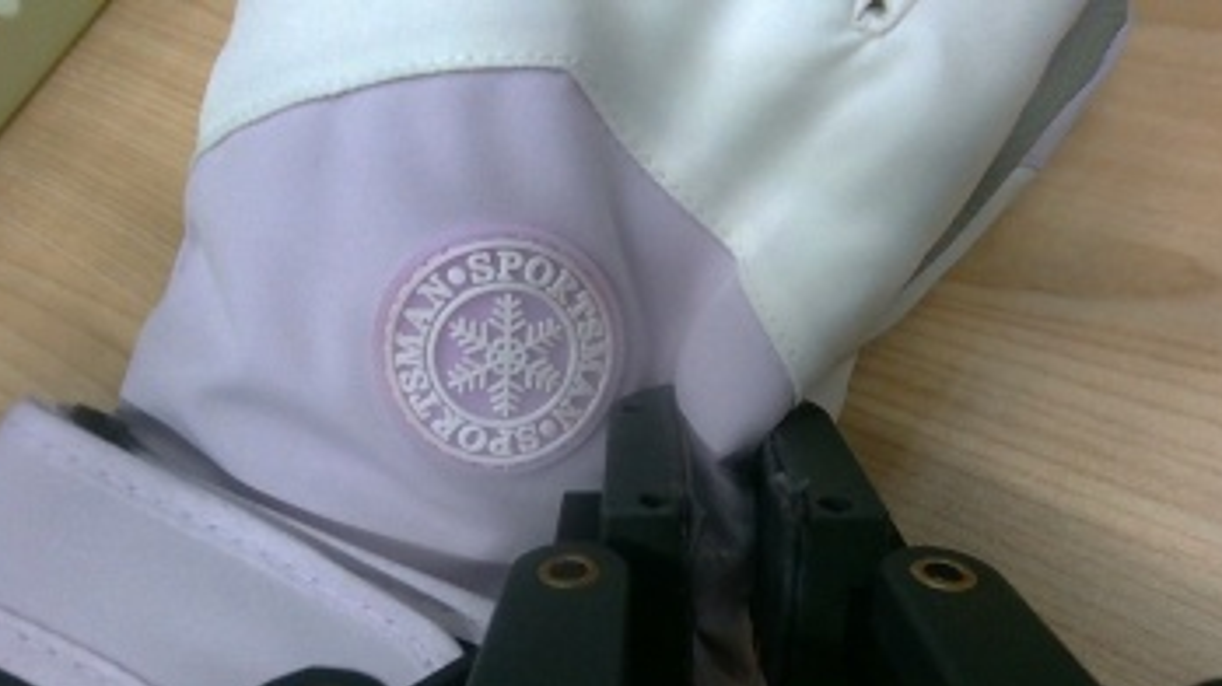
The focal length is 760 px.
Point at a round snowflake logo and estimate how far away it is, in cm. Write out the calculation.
Location: (498, 323)
Edges: (383, 351), (614, 351)
Size in pixels = 614 − 383 = 231 px
Real size ≈ 2.7 cm
Distance = focal length × real size ÷ size in pixels = 760 × 2.7 ÷ 231 = 8.9 cm
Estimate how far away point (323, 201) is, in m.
0.086
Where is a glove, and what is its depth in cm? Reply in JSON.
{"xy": [551, 204], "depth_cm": 8.6}
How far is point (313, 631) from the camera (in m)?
0.083
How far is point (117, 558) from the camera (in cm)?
8.4
